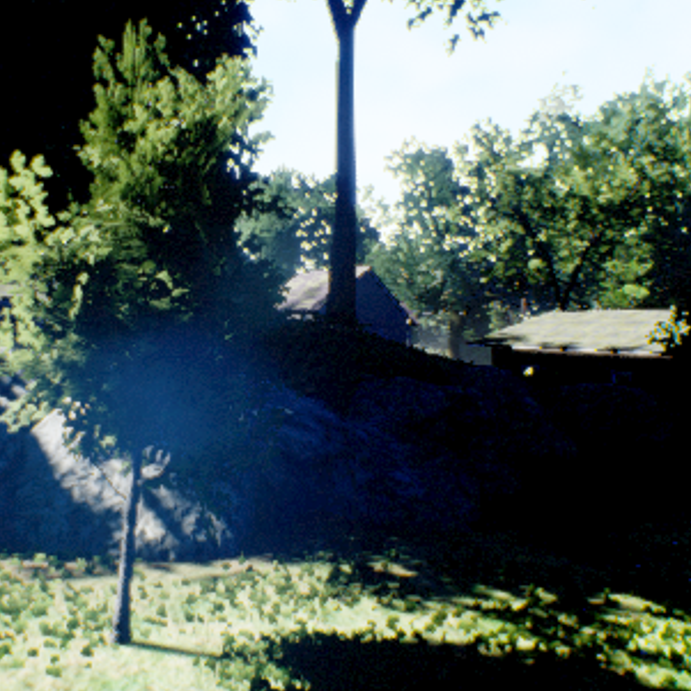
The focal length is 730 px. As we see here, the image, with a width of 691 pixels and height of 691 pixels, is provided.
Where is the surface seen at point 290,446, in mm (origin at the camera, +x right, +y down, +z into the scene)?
(-863, 1469, 10673)

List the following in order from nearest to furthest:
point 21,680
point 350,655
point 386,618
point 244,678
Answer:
point 21,680 → point 244,678 → point 350,655 → point 386,618

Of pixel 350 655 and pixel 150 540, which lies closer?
pixel 350 655

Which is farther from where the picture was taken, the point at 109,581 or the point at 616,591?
the point at 616,591

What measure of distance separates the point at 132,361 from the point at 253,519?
4.99 m

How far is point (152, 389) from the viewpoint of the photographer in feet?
18.8

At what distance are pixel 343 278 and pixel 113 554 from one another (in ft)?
37.3

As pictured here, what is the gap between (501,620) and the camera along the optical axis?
7.78 metres

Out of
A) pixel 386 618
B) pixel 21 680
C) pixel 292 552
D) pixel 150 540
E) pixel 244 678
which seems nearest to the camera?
pixel 21 680

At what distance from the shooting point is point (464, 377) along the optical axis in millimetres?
18057

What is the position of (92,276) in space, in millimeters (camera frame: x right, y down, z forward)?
(-1946, -520, 5372)

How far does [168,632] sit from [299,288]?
214ft

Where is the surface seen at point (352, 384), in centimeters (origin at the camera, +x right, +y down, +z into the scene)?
(3, 74, 1402)

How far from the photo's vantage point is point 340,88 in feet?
63.2

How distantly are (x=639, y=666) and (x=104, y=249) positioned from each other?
5846mm

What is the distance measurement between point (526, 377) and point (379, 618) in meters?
23.2

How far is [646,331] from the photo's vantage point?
36484 mm

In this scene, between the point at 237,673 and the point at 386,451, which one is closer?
the point at 237,673

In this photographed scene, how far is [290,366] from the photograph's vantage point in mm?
13067

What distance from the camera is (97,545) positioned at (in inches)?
330

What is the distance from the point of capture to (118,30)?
30.7m

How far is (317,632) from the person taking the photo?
6650mm

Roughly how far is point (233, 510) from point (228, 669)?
3858 millimetres
